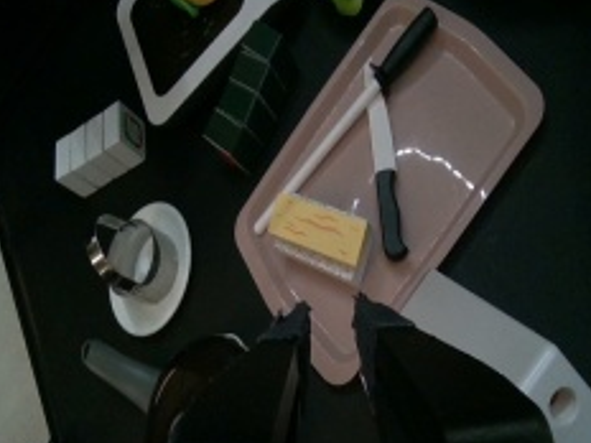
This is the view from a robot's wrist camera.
[INFO] the butter block at (x=334, y=243) span: 8.1cm.
